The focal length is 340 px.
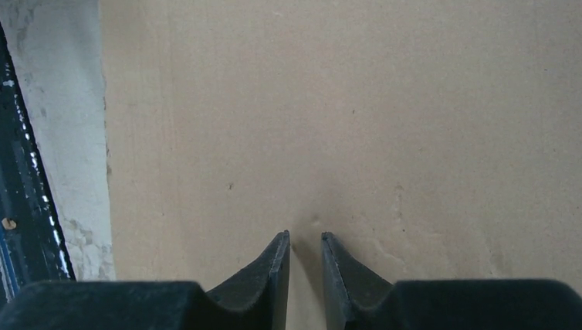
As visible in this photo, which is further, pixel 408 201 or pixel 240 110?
pixel 240 110

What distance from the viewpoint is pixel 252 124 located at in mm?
163

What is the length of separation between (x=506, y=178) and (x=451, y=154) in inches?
0.89

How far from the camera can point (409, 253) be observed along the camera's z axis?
0.449 feet

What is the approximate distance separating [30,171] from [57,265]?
0.280 feet

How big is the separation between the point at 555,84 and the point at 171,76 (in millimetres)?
173

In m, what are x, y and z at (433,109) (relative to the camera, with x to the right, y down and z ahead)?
(0.059, -0.023, 0.135)

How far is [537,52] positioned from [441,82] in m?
0.036

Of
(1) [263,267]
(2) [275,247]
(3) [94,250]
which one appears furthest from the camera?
(3) [94,250]

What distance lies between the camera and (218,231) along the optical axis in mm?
168

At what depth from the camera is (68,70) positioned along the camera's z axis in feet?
0.958

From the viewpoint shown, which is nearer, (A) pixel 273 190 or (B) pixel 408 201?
(B) pixel 408 201

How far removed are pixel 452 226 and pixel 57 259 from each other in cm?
31.4

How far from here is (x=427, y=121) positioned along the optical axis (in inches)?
5.33

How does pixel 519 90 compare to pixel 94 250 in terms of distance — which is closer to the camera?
pixel 519 90

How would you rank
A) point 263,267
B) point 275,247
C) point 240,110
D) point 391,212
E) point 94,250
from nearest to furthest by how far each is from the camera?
point 263,267 < point 275,247 < point 391,212 < point 240,110 < point 94,250

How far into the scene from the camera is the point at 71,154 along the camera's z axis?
29.1 cm

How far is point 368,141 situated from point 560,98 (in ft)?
0.240

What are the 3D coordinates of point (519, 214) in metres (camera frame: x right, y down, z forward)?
(0.088, 0.019, 0.123)

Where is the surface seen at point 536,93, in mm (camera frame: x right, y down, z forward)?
(94, -27, 122)

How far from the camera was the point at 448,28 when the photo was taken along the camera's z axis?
0.437 ft

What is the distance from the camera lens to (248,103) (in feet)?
0.536

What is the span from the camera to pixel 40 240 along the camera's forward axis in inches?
11.75
